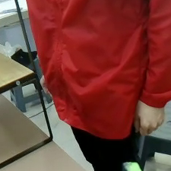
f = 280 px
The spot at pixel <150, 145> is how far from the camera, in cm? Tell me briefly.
The range from the camera to the spot at pixel <150, 145> is 117.5 cm.
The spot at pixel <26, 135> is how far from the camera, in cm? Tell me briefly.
The range from the camera to the spot at pixel <26, 135> is 58.9 cm.
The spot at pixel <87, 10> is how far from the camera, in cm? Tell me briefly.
The range from the camera to the spot at pixel <87, 10> is 56.3 cm.
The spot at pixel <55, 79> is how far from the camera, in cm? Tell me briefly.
The range from the camera to the spot at pixel <55, 79> is 74.5 cm.
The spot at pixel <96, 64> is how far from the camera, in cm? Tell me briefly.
The range from the camera to the spot at pixel <96, 64> is 60.4 cm.
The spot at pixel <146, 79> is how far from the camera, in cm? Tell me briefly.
The range from the camera to the spot at pixel <146, 79> is 57.4 cm.
